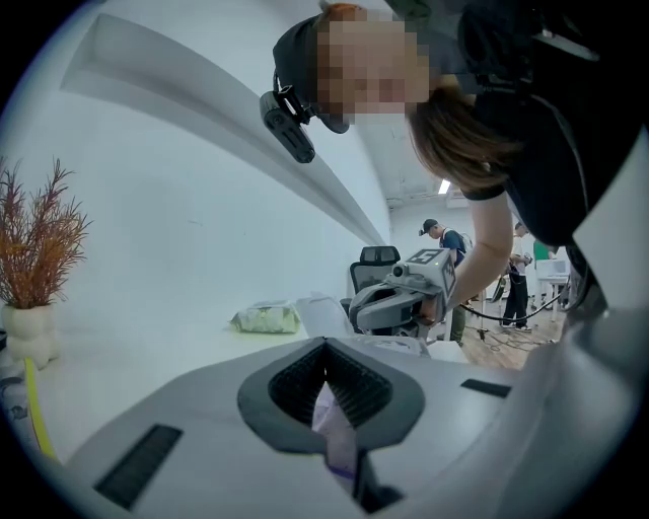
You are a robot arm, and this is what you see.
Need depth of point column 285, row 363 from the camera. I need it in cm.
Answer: approx. 6.9cm
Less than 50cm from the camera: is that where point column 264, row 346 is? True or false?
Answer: true
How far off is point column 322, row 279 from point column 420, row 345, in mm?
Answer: approx. 873mm
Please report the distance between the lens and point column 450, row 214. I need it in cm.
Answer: approx. 365.0cm
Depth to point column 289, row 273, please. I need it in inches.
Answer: approx. 28.3in
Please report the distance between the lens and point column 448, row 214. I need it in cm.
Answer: approx. 367.5cm
